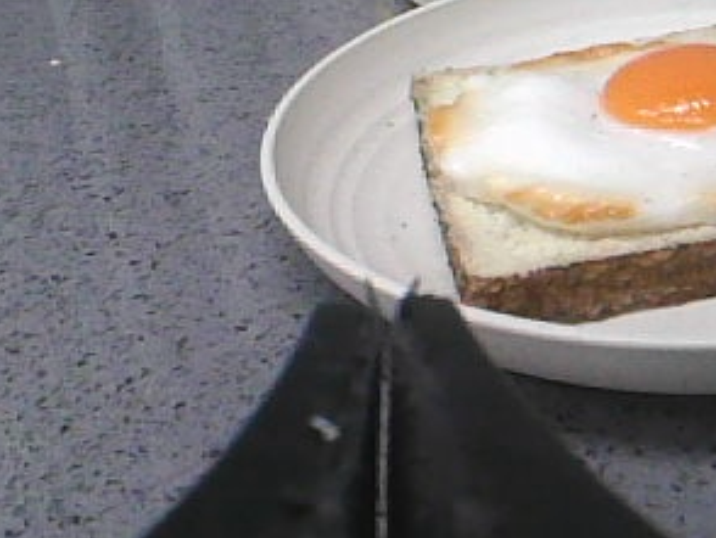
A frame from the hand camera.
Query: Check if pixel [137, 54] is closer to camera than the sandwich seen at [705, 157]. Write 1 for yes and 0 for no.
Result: 0
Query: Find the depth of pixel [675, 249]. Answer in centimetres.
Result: about 24.2 centimetres
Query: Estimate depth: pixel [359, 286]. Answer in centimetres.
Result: about 23.6 centimetres
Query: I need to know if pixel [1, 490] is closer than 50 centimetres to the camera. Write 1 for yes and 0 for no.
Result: 1
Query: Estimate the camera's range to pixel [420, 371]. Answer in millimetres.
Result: about 104 millimetres
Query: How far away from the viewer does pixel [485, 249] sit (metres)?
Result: about 0.253 metres
